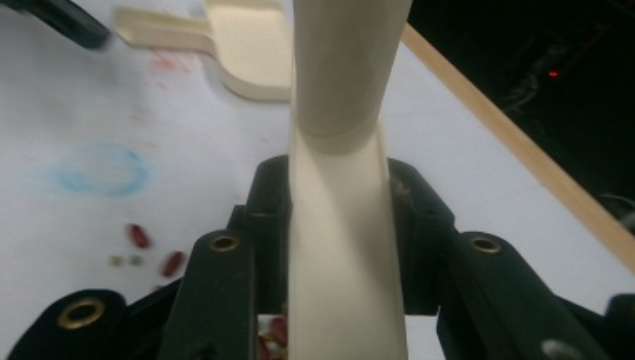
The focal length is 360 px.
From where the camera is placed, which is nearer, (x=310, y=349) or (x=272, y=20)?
(x=310, y=349)

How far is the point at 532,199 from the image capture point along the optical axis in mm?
357

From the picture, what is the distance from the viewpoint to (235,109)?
304mm

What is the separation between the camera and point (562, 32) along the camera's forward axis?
1.517 metres

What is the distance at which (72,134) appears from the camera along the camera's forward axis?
0.235m

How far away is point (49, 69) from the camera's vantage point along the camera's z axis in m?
0.266

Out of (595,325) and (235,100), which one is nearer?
(595,325)

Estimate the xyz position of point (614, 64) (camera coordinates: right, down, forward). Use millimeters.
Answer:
(1188, -466, 1483)

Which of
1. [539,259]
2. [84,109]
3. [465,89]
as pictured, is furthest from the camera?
[465,89]

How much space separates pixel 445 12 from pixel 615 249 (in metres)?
1.408

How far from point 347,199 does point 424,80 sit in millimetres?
398

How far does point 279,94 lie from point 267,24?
14.6cm

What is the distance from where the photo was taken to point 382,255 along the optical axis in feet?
0.275

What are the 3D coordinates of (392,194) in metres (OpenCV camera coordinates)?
(0.019, 0.004, 0.094)

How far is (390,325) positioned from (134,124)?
0.246m

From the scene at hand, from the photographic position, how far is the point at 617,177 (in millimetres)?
1440

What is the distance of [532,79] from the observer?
5.523ft

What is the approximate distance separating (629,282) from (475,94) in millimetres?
285

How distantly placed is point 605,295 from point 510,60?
5.124 ft

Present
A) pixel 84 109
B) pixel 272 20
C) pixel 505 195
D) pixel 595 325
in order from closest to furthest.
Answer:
pixel 595 325, pixel 84 109, pixel 505 195, pixel 272 20

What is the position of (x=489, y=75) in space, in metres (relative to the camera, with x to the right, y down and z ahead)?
(0.777, -0.473, 1.660)

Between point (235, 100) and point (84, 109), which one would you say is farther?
point (235, 100)

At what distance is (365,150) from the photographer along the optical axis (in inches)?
3.94
